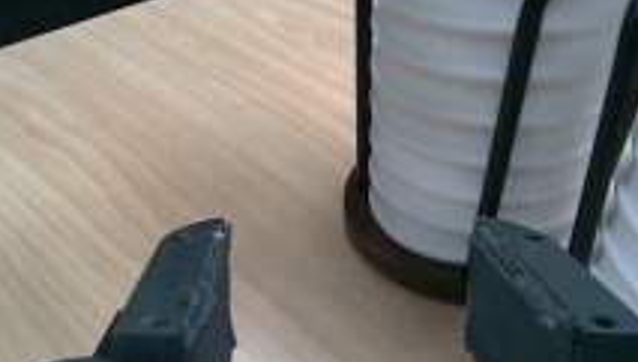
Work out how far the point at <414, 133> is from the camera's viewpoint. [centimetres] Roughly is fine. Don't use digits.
Twenty-two centimetres.
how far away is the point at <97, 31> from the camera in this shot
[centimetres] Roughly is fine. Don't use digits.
Forty-five centimetres.
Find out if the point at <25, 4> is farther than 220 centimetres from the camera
No.
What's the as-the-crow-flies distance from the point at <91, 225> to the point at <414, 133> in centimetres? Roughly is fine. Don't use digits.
Fifteen centimetres.
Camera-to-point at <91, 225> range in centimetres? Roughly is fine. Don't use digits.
Twenty-eight centimetres.
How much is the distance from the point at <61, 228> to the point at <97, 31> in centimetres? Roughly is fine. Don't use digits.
Twenty-one centimetres.
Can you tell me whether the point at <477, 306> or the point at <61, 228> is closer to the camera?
The point at <477, 306>.
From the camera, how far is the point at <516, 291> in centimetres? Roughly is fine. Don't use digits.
Eight centimetres.
